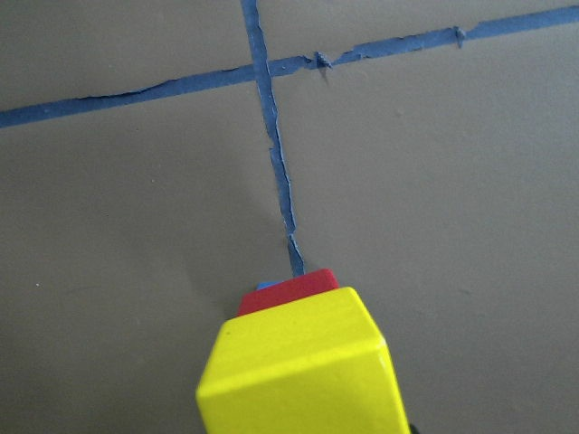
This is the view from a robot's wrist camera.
Between point [402, 413] and point [440, 176], what's closest to the camera?
Answer: point [402, 413]
Please estimate how far point [206, 361] lies from point [440, 176]. In inches, please.
Answer: 7.7 inches
Is point [203, 229] or is point [304, 418] the farther one from the camera?
Answer: point [203, 229]
How far are point [402, 413] and point [577, 108] from each other, in inches?
Answer: 9.9 inches
